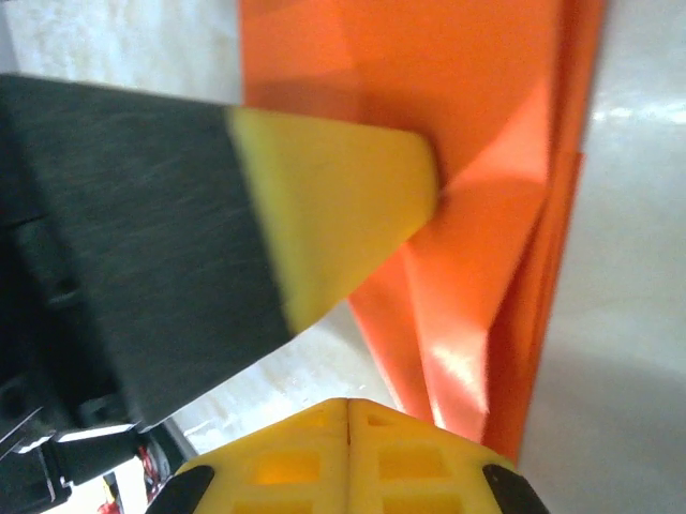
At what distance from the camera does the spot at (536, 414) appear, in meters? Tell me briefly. The spot at (536, 414) sits 0.081 meters from the camera.
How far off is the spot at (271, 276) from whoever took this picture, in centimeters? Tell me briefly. From the lens, the spot at (271, 276) is about 6.4 centimeters away.
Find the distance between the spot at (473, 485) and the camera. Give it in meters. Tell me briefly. The estimated depth of the spot at (473, 485) from the camera is 0.058 meters.
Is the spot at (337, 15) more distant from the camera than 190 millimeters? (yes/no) no
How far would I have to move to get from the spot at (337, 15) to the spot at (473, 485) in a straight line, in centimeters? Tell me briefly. Going straight from the spot at (337, 15) to the spot at (473, 485) covers 9.6 centimeters.
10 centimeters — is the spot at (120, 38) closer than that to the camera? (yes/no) no
